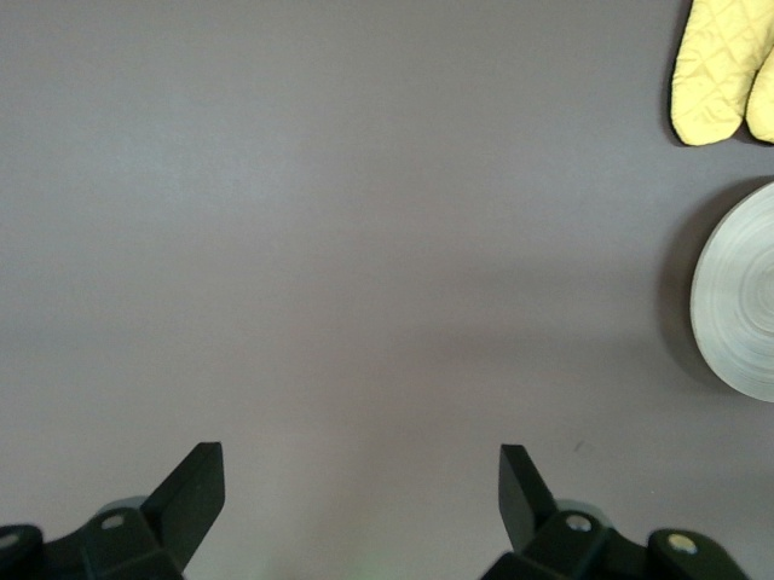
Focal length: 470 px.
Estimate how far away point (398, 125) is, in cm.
56.5
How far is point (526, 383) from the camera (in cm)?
63.3
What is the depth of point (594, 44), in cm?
56.4
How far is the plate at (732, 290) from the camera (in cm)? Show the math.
True span ≈ 22.9 cm
Edges: (732, 209), (732, 386)
Span in pixels = 386 − 209 = 177 px
Distance = focal length × true span / span in pixels = 470 × 22.9 / 177 = 60.8 cm
